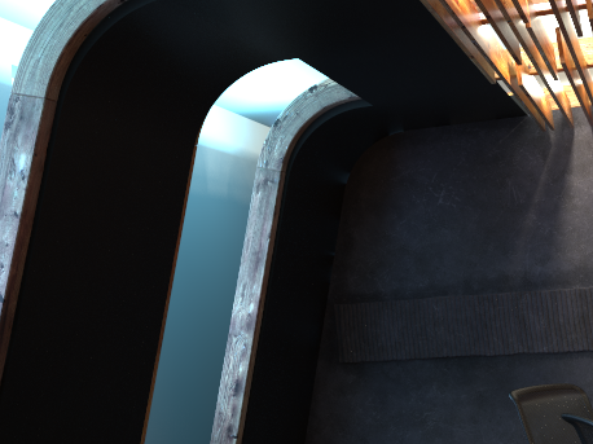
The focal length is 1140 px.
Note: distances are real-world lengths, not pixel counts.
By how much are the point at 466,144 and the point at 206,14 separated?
4494mm

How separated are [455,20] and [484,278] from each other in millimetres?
4259

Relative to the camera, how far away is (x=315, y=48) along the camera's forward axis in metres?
5.99

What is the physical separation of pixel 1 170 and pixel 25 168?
0.11 m

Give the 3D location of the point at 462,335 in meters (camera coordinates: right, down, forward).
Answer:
(1.26, 0.84, 9.16)

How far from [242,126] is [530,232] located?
3102 millimetres

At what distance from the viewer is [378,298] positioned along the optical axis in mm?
9390

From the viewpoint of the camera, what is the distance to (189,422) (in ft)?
29.6

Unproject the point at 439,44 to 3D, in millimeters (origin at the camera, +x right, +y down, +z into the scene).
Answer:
(775, -951, 6152)

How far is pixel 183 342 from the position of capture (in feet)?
29.7

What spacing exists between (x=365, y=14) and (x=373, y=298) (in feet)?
14.2

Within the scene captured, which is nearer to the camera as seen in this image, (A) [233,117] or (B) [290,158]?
(B) [290,158]

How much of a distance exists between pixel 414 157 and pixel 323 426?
224 centimetres

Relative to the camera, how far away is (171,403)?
344 inches

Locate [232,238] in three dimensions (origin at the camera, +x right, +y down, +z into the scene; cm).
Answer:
(-57, 15, 1034)

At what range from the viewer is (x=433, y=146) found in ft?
30.6

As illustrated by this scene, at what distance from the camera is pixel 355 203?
31.1ft

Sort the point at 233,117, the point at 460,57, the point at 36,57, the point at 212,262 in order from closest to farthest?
the point at 36,57
the point at 460,57
the point at 212,262
the point at 233,117

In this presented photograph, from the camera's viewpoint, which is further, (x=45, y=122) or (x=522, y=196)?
(x=522, y=196)

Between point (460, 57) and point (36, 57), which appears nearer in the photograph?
point (36, 57)

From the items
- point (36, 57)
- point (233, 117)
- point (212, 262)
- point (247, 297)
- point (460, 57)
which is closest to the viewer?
point (36, 57)

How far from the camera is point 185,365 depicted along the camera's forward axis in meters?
9.06

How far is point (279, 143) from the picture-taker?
26.1 ft
